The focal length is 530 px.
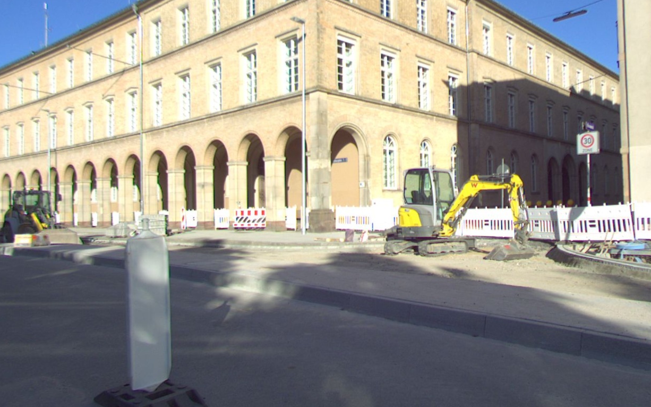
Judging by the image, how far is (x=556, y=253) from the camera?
45.8ft

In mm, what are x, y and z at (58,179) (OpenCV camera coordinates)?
(-20159, -1822, 42436)

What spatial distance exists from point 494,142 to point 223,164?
17.0 metres

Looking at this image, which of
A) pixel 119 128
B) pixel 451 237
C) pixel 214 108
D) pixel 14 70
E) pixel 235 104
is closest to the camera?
pixel 451 237

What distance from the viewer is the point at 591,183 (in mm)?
44823

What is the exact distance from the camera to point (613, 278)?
906 cm

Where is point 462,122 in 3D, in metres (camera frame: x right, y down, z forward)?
(8.04, -4.62, 30.32)

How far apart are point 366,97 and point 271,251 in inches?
384

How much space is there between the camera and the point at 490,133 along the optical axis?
32267mm

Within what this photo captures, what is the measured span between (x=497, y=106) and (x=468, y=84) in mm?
3440

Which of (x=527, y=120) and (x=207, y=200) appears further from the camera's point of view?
(x=527, y=120)

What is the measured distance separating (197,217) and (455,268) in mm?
20726

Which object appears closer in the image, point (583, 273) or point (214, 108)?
point (583, 273)

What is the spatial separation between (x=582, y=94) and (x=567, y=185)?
786cm

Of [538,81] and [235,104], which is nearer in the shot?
[235,104]

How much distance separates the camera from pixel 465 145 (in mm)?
30788

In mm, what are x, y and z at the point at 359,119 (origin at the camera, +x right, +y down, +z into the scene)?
(1574, -3737, 24180)

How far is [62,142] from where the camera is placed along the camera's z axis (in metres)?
42.1

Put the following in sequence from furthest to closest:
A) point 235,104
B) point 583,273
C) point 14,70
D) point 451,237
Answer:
point 14,70 > point 235,104 > point 451,237 > point 583,273

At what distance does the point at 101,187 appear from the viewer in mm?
37948

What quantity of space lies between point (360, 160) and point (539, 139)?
1896cm

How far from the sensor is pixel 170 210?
31604mm

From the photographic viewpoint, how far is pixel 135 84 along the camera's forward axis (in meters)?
34.7
